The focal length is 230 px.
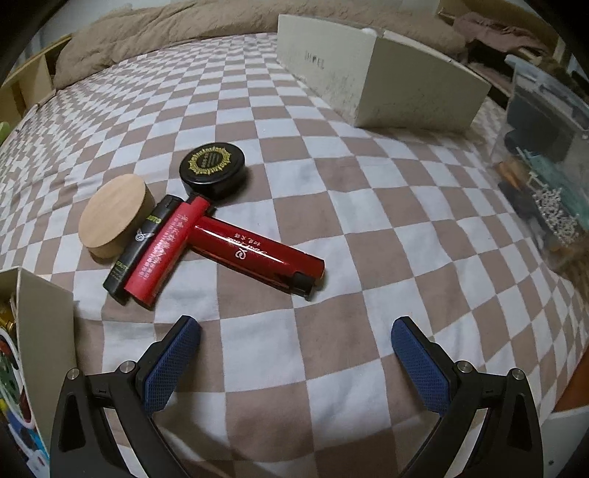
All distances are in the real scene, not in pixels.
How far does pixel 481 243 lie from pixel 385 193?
0.321ft

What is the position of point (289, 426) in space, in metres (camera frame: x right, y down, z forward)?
(-0.003, 0.077, 0.080)

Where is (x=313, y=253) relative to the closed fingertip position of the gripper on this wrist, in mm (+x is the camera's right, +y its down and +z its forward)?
(9, -37, 1)

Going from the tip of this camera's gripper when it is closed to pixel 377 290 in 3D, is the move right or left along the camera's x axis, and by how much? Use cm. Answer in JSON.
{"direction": "right", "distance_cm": 4.4}

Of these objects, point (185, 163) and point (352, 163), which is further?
point (352, 163)

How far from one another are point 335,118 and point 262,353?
0.238 metres

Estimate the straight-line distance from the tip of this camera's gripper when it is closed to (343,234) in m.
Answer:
0.056

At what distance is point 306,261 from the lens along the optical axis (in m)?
0.116

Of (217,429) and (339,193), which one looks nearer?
(217,429)

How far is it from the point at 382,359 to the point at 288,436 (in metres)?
0.059

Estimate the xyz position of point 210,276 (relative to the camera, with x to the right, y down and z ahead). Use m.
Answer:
(-0.047, 0.012, 0.117)

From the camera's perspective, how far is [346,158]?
0.583 ft

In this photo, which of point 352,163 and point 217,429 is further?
point 352,163

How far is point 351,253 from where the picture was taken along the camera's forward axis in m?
0.132

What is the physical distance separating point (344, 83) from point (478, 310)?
0.818ft

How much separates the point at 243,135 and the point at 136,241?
0.428 feet

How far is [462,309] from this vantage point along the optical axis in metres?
0.115

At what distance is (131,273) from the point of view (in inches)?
4.10

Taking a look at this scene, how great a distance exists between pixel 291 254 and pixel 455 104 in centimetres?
31.8

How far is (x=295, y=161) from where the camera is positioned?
6.65 inches

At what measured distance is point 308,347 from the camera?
0.334ft

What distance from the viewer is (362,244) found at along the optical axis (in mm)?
135

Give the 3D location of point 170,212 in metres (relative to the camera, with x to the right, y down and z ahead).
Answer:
(-0.079, -0.026, 0.126)

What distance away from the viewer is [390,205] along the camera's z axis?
15.5cm

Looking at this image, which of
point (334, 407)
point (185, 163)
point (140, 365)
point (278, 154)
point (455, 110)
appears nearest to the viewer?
point (140, 365)

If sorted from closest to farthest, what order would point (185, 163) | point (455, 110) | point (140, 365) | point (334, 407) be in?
1. point (140, 365)
2. point (334, 407)
3. point (185, 163)
4. point (455, 110)

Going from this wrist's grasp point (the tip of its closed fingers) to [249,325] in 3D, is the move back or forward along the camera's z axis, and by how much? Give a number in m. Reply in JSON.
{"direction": "back", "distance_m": 0.023}
